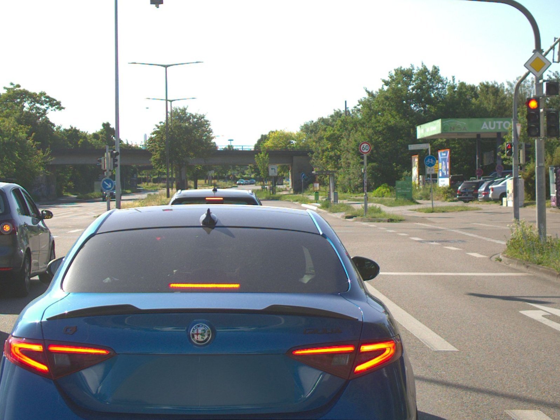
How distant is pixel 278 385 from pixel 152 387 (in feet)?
1.62

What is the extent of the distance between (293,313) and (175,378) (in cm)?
57

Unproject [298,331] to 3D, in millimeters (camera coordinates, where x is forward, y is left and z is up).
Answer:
(4574, -72, -460)

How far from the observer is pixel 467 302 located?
53.8ft

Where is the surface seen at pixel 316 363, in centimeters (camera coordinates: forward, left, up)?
(460, -14, -58)

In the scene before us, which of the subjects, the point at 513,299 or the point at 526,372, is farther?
the point at 513,299

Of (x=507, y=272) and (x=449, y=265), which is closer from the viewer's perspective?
(x=507, y=272)

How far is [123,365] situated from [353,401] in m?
0.89

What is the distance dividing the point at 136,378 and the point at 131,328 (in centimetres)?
25

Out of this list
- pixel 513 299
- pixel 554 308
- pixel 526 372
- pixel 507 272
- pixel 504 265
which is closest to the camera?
pixel 526 372

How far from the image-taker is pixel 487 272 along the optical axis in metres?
21.7

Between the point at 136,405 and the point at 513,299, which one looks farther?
the point at 513,299

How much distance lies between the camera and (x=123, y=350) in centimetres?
458

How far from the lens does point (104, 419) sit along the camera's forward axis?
4.59 meters

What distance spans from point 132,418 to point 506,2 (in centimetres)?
2141

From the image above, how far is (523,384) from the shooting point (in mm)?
9439

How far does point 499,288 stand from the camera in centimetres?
1867

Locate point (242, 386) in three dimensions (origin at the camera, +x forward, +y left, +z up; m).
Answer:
(4.59, 0.14, -0.67)

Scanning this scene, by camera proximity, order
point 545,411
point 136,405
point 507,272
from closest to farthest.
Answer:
1. point 136,405
2. point 545,411
3. point 507,272

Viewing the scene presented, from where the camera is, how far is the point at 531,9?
24.7 metres

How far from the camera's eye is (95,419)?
4.59 m

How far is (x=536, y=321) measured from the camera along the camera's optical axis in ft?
46.0

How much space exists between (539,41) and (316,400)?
21.2m
